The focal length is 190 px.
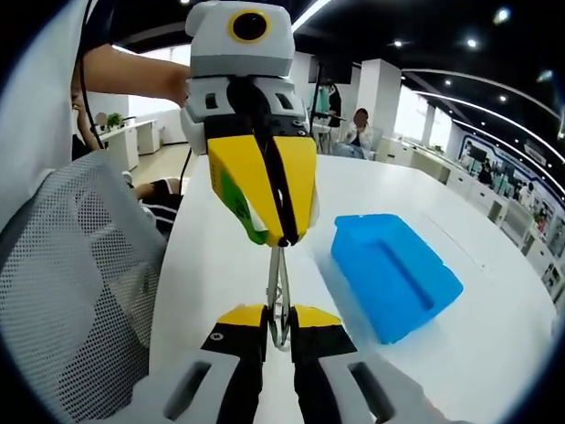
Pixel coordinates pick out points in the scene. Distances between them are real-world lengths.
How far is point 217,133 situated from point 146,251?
0.211m

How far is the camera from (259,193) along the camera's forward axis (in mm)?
75

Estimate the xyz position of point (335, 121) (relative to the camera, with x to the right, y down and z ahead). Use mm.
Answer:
(666, -1150, 2178)

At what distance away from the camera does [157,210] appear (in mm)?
661

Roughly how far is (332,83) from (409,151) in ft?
5.893

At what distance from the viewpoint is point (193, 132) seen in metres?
0.087

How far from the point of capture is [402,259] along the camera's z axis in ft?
0.749

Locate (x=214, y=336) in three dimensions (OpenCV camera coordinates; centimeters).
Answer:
(-3.0, 5.5, 6.9)

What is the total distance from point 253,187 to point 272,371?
14.9 centimetres

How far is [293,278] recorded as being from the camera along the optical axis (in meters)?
0.215

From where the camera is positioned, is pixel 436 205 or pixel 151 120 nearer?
pixel 436 205

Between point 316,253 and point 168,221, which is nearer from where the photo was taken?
point 316,253

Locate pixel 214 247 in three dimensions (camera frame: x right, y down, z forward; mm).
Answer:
(-92, 47, 244)

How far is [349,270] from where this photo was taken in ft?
0.709

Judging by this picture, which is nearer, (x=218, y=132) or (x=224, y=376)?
(x=224, y=376)

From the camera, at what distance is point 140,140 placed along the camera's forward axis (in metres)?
2.889

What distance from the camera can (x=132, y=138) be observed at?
7.647ft

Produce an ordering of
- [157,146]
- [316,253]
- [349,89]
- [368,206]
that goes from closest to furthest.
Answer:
1. [316,253]
2. [368,206]
3. [157,146]
4. [349,89]

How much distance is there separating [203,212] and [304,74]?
14.690 ft

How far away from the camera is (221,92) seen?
0.332 ft

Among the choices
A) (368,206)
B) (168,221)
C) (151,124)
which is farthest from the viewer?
(151,124)

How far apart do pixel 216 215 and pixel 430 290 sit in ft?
1.112

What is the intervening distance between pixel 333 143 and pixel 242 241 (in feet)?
7.360
